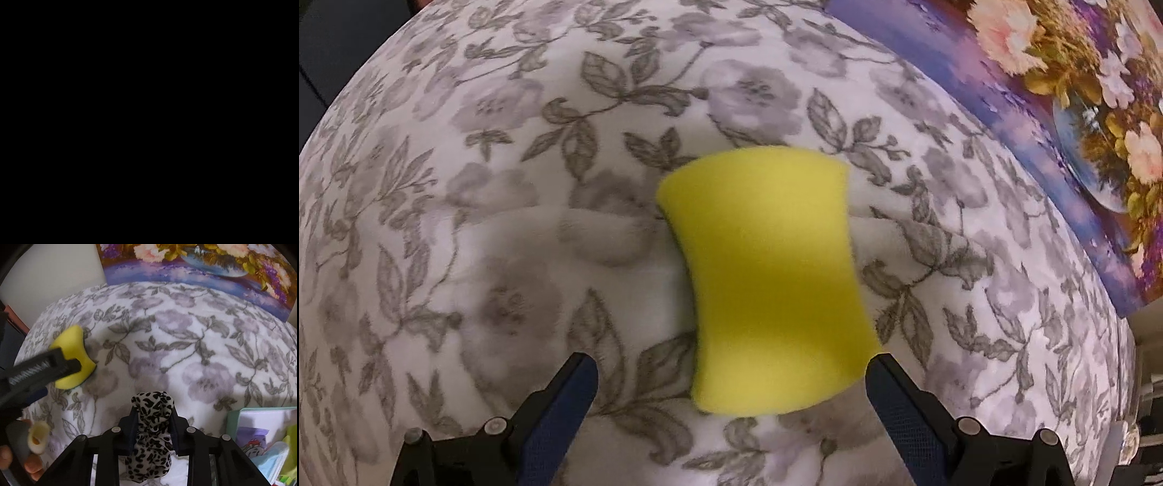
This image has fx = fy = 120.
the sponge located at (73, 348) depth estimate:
15.6 centimetres
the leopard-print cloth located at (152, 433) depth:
9.1 centimetres
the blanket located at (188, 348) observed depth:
16.4 centimetres
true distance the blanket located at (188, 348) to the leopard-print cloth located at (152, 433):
12.4 centimetres
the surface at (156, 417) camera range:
9.5 centimetres
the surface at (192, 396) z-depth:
13.6 centimetres
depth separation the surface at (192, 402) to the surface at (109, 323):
8.2 centimetres
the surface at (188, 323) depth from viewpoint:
17.6 centimetres
